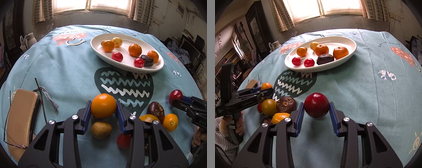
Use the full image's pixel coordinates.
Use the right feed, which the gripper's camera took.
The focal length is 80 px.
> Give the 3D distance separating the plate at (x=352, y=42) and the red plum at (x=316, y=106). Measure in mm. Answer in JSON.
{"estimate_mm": 249}
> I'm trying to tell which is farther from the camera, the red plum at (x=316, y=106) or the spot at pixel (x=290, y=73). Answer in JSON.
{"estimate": "spot at pixel (x=290, y=73)"}
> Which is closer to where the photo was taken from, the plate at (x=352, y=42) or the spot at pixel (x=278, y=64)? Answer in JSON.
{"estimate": "plate at (x=352, y=42)"}
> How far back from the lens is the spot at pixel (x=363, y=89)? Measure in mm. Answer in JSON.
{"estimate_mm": 136}
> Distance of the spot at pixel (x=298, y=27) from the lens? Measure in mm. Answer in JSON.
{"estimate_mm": 1007}
